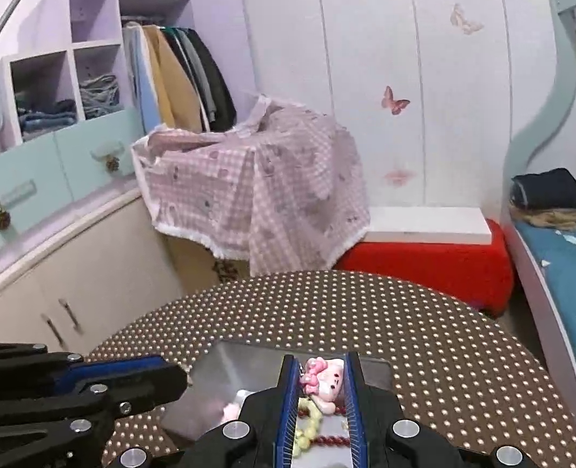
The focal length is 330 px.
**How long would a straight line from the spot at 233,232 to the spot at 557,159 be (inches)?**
54.6 in.

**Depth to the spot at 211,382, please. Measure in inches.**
9.4 in.

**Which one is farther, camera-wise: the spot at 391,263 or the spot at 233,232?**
The spot at 391,263.

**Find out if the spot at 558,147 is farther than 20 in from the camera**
Yes.

